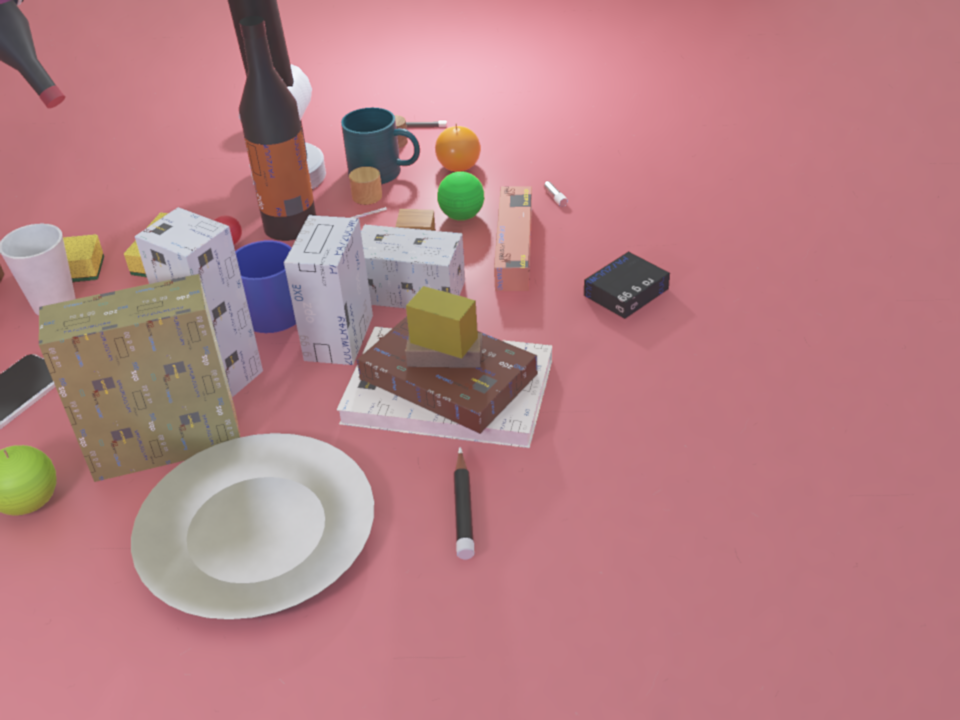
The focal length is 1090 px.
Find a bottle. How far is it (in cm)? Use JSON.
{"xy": [273, 140], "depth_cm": 140.6}
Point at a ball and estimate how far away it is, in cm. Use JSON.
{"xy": [460, 196], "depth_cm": 147.9}
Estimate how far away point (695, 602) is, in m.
1.020
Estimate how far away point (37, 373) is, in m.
1.304
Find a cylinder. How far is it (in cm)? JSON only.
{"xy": [365, 185], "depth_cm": 154.6}
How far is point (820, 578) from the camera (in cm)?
103.4
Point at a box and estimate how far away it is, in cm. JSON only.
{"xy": [329, 289], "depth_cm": 122.9}
